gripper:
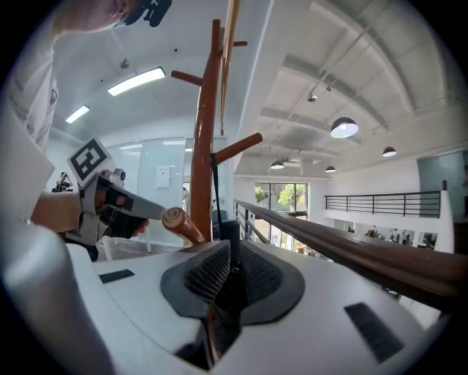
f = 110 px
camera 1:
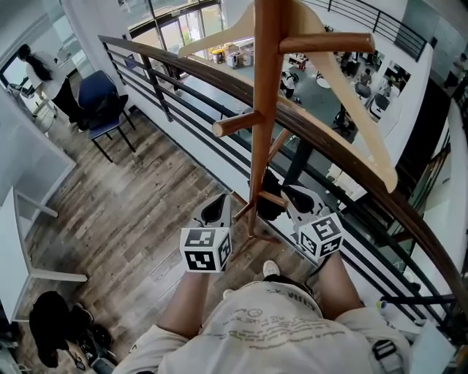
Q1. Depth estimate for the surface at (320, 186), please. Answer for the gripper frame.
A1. ~5.33 meters

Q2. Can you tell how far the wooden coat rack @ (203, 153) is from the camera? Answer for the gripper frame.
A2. ~0.16 meters

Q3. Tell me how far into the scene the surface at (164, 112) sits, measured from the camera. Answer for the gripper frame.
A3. ~2.24 meters

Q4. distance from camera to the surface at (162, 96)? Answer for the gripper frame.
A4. ~1.94 meters

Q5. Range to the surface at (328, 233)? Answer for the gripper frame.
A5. ~0.25 meters

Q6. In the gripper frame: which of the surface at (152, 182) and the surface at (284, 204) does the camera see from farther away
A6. the surface at (284, 204)

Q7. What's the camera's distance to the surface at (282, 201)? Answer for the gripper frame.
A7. ~5.69 meters

